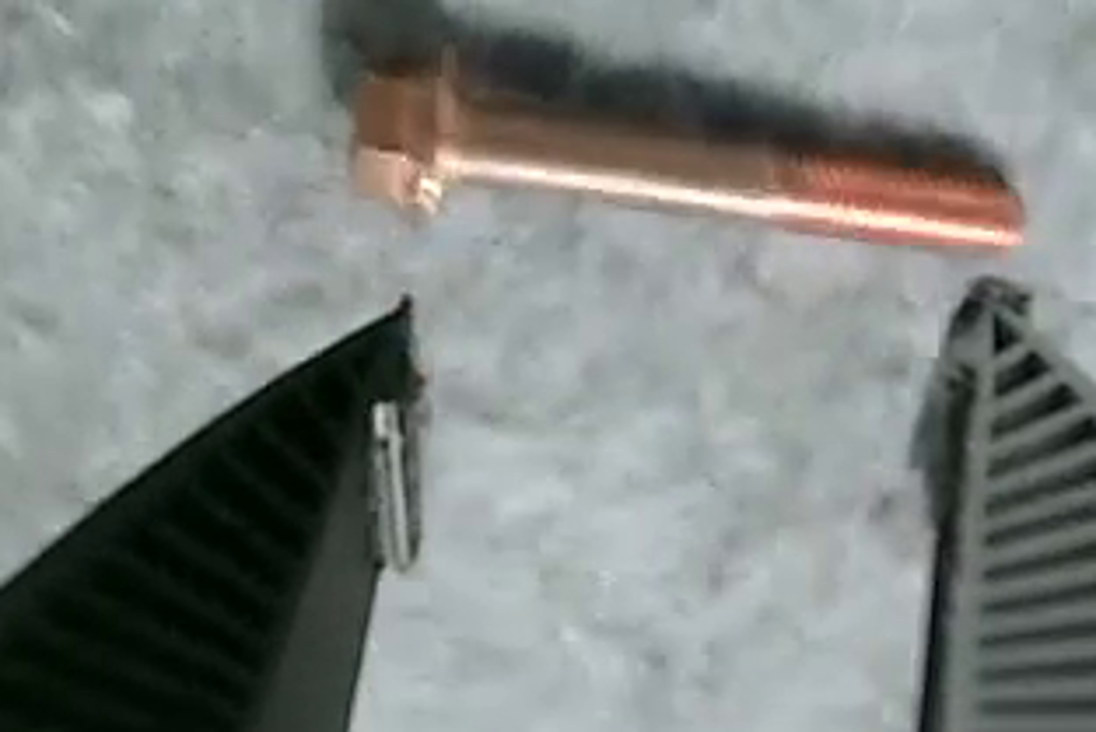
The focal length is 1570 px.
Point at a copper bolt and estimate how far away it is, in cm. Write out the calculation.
Position in the image: (681, 173)
Opposite edges: (356, 131), (964, 172)
Size in pixels = sqrt((964 - 356)^2 + (172 - 131)^2) = 609 px
True size: about 6.6 cm
Distance from the camera = focal length * true size / size in pixels = 1570 * 6.6 / 609 = 17.0 cm
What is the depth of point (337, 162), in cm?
17.3
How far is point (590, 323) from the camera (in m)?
0.18
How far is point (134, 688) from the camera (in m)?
0.09
